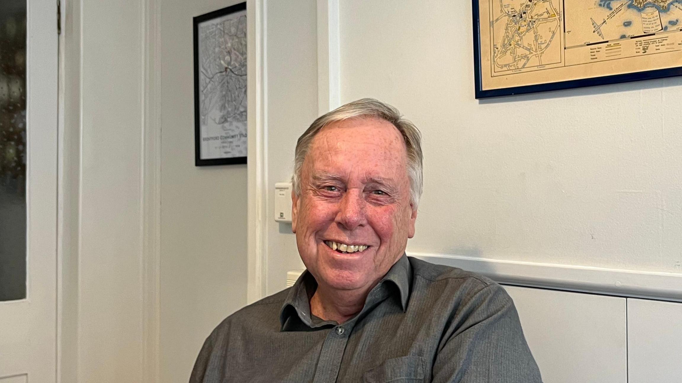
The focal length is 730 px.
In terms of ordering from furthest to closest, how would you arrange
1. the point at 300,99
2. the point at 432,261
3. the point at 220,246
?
the point at 220,246
the point at 300,99
the point at 432,261

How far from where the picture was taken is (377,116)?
1335 mm

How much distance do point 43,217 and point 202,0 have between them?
0.89 m

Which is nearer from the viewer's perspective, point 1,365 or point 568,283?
point 568,283

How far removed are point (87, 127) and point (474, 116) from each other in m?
1.51

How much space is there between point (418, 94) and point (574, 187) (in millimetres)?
432

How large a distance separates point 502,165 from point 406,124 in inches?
8.6

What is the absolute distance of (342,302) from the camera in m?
1.33

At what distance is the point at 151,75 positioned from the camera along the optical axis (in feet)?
8.69

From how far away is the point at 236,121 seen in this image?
2291mm

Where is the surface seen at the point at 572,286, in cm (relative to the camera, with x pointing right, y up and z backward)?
(42, -17, -128)

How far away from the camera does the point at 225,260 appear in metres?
2.33

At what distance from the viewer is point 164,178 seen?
2.60 meters

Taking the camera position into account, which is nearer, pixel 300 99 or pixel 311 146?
pixel 311 146

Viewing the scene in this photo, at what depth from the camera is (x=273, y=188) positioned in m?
1.92

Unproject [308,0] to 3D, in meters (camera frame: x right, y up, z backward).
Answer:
(-0.08, 0.47, -1.85)

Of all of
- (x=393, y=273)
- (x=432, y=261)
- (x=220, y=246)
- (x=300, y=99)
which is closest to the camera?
(x=393, y=273)

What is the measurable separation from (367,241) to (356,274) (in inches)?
2.4

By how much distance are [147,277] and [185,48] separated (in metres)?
0.81

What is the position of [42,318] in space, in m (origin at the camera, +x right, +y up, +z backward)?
(-1.00, -0.43, -2.51)

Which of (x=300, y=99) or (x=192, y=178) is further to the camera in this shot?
(x=192, y=178)

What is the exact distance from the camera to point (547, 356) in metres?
1.32

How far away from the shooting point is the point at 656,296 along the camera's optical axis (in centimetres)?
118
